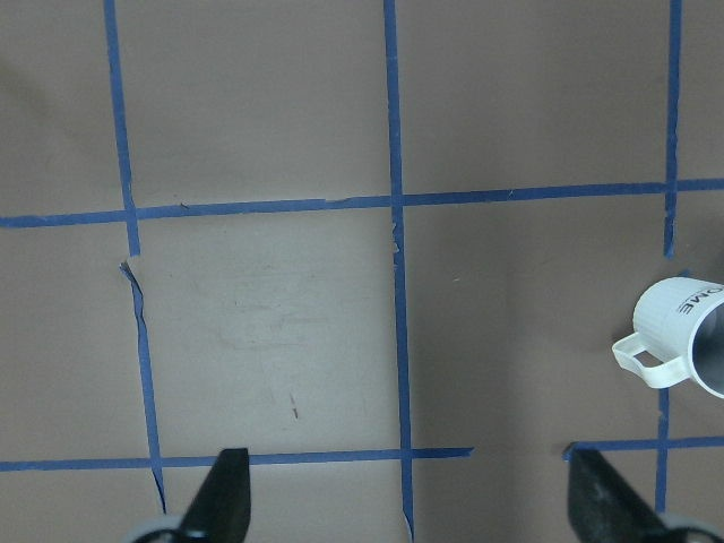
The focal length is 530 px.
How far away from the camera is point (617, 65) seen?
0.447 m

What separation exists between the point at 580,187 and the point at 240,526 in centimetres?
42.5

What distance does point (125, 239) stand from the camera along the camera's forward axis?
47.9cm

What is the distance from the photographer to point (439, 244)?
0.475m

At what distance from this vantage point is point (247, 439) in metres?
0.506

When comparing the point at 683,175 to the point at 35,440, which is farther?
the point at 35,440

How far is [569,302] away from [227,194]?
323 millimetres

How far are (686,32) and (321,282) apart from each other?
1.236 feet

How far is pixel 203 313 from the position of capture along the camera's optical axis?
19.23 inches

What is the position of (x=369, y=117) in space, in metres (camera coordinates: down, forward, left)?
(-0.133, 0.458, 0.002)

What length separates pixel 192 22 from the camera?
44.8cm

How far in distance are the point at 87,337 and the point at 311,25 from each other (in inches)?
13.71

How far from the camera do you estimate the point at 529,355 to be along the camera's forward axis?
19.27 inches

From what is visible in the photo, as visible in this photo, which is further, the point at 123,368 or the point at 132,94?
the point at 123,368

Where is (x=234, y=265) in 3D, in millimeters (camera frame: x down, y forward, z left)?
(-5, 481, 124)

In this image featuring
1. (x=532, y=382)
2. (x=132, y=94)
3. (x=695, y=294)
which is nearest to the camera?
(x=695, y=294)

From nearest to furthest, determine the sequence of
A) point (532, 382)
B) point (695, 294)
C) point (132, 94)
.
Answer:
point (695, 294), point (132, 94), point (532, 382)

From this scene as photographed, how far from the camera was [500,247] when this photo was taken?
47.4 centimetres

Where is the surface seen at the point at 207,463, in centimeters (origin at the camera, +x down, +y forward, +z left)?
(18.5, 51.0, 15.8)

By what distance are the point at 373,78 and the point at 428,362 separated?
0.258 meters

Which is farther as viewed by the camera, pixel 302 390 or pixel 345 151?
pixel 302 390

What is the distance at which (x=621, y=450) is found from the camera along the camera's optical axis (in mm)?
502

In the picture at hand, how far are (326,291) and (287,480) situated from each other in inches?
7.48
